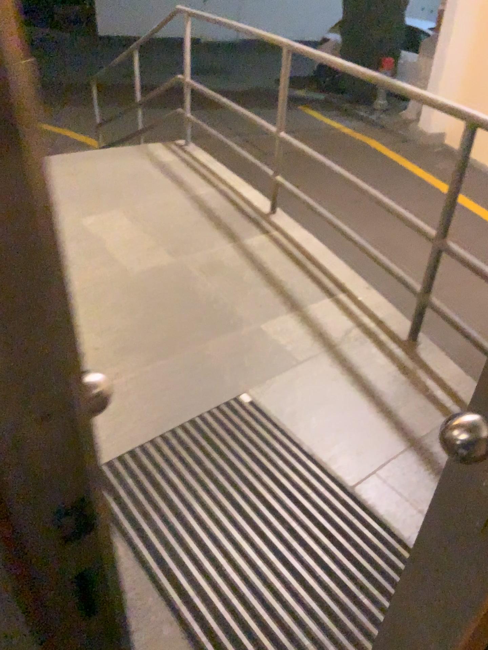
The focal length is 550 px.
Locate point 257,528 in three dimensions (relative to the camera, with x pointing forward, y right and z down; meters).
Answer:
(1.56, 0.04, 0.60)

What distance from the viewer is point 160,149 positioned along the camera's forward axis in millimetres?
4191

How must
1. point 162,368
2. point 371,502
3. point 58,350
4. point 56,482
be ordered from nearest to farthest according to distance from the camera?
point 58,350 < point 56,482 < point 371,502 < point 162,368

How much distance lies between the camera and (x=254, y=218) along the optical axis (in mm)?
3268

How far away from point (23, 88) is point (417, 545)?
729mm

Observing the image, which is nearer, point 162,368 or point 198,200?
point 162,368

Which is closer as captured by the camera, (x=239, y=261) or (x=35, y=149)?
(x=35, y=149)

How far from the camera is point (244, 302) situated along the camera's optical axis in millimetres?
2520

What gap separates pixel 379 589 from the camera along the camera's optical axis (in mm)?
1420

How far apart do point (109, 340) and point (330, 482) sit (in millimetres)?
1052

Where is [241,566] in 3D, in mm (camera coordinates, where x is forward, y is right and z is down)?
(1465, -4, 668)

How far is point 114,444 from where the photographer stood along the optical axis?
5.94ft

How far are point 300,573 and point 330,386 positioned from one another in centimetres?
77

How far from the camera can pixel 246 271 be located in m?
2.75

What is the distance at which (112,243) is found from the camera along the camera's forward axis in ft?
9.59

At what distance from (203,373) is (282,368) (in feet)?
1.02

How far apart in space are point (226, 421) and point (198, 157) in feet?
8.75

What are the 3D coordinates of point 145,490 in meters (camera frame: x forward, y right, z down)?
(1.64, -0.30, 0.52)

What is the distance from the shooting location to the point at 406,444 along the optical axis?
73.1 inches

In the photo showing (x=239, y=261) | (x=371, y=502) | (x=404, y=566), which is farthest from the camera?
(x=239, y=261)

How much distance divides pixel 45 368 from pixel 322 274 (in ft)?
8.19

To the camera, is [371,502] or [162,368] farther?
[162,368]

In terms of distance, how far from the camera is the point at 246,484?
1684 millimetres
